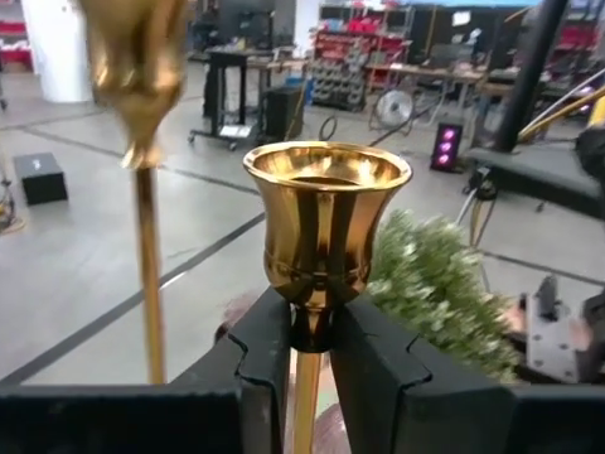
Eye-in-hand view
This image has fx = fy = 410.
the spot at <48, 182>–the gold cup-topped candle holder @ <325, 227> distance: 330.6 centimeters.
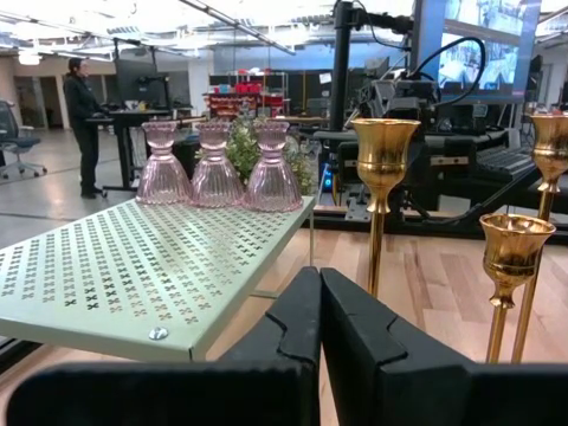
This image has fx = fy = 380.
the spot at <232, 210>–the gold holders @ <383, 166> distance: 27.0 centimeters.
